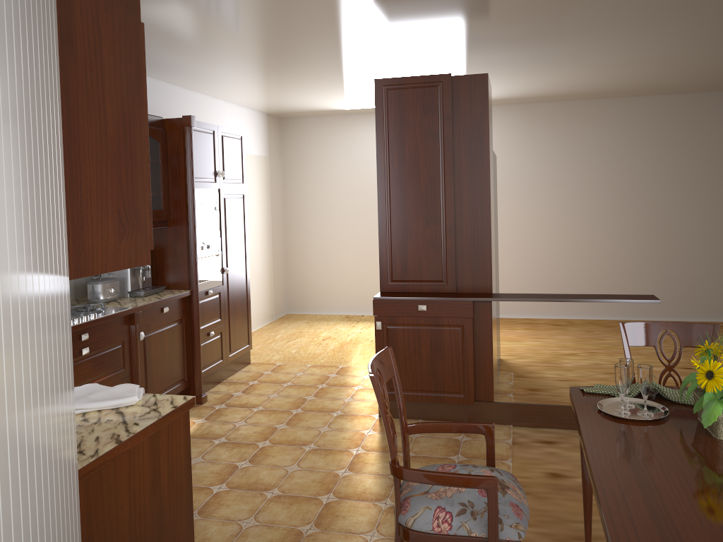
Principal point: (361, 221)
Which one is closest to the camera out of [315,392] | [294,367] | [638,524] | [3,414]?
[3,414]

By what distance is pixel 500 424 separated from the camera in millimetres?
3862

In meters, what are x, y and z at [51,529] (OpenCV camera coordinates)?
(-0.52, 0.51, 1.04)

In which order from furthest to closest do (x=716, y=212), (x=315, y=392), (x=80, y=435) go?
(x=716, y=212) > (x=315, y=392) > (x=80, y=435)

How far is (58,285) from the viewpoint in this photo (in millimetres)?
1225

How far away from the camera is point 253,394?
15.1 feet

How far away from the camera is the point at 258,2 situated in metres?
3.19

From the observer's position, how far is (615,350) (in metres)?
5.61

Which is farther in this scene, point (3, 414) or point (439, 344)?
point (439, 344)

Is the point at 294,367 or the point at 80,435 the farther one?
the point at 294,367

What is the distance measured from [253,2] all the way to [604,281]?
531 cm

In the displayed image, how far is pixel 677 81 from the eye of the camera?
19.4 feet

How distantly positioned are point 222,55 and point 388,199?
1.55 meters

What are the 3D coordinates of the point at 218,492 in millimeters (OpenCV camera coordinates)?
(-704, 1335, 3071)

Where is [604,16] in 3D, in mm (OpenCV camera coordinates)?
(1411, -1190, 3632)

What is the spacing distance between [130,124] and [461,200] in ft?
8.55

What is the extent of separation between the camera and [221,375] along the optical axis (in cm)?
493

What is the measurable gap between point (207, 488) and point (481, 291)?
6.50ft

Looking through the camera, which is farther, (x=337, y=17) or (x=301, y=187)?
(x=301, y=187)

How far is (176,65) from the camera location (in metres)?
4.63

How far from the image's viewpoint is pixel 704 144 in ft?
21.9

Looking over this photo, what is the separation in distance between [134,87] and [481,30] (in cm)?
266

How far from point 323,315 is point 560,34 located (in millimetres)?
4663
